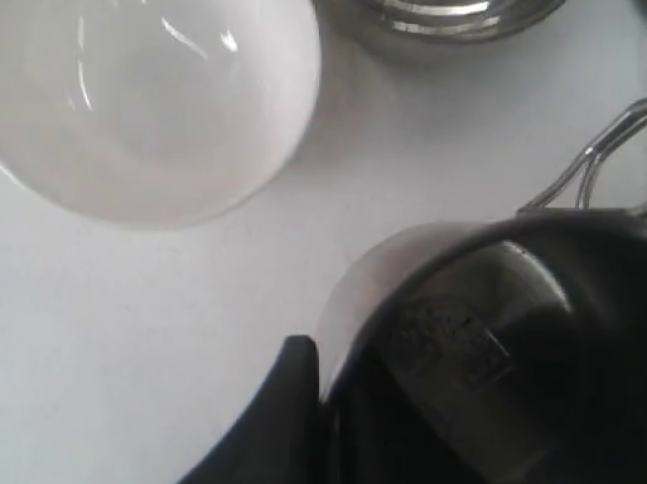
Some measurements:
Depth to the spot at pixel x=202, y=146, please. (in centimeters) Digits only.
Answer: 24.8
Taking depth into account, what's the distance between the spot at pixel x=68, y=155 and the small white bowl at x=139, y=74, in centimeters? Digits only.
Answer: 5.0
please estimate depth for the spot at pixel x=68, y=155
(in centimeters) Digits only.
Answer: 21.8
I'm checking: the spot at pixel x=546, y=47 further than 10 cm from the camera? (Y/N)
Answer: Y.
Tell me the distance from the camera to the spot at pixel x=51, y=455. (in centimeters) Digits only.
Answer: 23.2
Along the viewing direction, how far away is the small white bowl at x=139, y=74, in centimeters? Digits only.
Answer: 24.7
